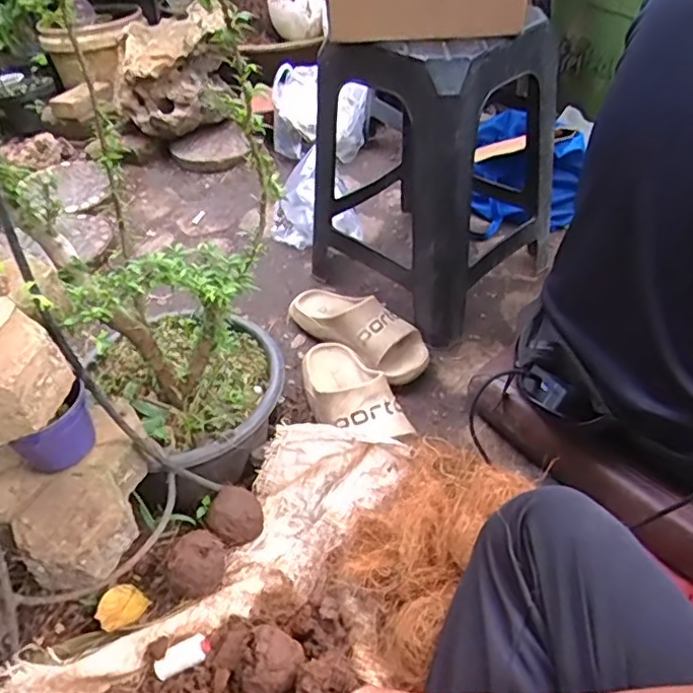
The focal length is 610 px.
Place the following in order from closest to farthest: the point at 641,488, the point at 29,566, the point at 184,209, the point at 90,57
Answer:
1. the point at 29,566
2. the point at 641,488
3. the point at 184,209
4. the point at 90,57

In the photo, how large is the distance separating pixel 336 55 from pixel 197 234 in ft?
2.046

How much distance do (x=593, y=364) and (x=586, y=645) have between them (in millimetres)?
328

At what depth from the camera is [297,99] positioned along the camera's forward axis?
164.1cm

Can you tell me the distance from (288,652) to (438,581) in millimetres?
165

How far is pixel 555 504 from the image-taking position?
54.4cm

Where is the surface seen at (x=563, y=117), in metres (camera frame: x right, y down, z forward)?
(0.449, -0.474, 1.241)

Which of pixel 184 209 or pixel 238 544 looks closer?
pixel 238 544

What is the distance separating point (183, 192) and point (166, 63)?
0.345m

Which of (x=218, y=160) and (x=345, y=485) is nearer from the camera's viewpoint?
(x=345, y=485)

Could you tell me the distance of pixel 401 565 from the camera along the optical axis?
0.613 metres

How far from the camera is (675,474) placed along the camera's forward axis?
2.247 feet

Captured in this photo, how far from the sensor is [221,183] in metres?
1.588

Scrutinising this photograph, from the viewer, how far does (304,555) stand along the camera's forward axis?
2.366 ft

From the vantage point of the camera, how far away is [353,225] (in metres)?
1.253

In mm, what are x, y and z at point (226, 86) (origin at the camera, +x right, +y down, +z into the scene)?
(-323, -700, 1623)

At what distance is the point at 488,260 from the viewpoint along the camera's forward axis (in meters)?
1.037

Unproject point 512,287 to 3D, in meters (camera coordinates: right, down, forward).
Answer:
(0.317, -0.112, 1.151)

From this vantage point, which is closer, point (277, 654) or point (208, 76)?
point (277, 654)

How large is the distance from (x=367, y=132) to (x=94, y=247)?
82.3 centimetres

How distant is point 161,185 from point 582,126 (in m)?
1.048

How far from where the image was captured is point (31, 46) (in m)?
2.167

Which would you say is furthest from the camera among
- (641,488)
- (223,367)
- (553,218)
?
(553,218)
